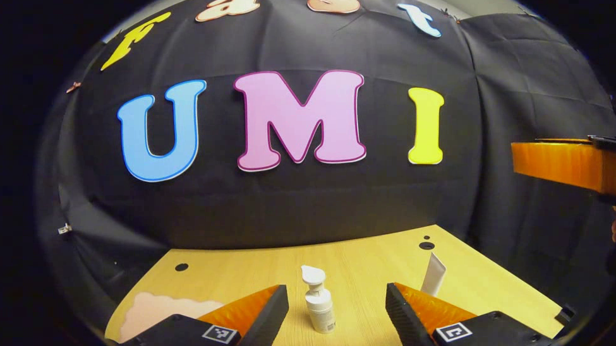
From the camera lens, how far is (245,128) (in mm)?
541

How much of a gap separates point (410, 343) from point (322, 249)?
612 mm

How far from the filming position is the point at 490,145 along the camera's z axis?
25.08 inches

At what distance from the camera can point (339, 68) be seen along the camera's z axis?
55.0 centimetres

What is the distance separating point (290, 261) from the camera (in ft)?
1.89

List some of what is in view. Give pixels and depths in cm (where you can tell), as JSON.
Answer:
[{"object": "white pump bottle", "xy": [318, 300], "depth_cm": 26.5}, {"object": "pink placemat", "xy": [150, 314]}, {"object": "wooden worktop", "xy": [361, 260], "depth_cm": 55.0}, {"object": "white tube", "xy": [434, 274]}]

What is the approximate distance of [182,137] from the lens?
510 mm

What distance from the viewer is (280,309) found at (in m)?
0.10

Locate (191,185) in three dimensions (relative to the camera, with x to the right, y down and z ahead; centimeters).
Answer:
(-36.4, 3.3, 56.1)

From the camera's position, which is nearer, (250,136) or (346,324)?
(346,324)

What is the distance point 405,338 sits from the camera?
63 mm

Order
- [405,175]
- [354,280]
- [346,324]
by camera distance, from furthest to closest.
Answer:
[405,175] → [354,280] → [346,324]

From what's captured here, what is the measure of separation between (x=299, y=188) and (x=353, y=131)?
0.811ft

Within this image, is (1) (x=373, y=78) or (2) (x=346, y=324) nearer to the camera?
(2) (x=346, y=324)

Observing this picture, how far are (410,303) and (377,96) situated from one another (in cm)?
63.7

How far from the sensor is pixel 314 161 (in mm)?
590

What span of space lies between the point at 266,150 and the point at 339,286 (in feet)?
1.49

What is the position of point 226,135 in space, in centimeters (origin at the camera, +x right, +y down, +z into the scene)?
(-23.3, -12.4, 54.0)
